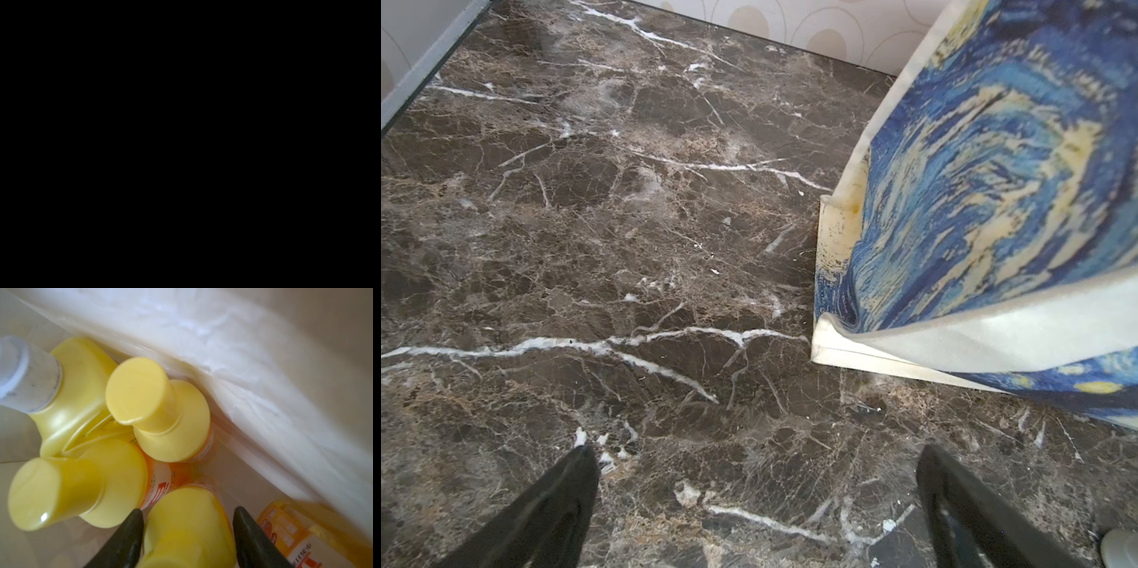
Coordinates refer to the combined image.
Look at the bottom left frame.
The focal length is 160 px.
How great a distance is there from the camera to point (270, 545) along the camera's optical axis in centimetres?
6.5

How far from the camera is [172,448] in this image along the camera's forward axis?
9.4 cm

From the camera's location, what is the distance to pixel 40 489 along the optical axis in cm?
6.6

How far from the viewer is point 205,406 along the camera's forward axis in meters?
0.102

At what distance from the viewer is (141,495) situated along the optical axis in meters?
0.103

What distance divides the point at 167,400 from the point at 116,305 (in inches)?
1.35

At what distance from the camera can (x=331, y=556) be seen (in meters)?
0.106

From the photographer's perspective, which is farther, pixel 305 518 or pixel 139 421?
pixel 305 518

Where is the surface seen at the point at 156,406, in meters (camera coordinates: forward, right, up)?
(0.062, -0.012, 0.008)

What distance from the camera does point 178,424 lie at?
0.288 ft

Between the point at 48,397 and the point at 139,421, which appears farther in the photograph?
the point at 48,397

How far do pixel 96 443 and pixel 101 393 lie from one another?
3.2 centimetres

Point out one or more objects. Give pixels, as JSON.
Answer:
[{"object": "yellow cap", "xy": [187, 530]}]

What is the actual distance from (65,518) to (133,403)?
0.059m

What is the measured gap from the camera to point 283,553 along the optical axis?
0.484 ft

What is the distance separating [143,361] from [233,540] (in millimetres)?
93

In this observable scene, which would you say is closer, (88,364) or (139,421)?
(139,421)

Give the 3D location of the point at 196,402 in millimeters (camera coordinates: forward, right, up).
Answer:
(98, 6, 15)
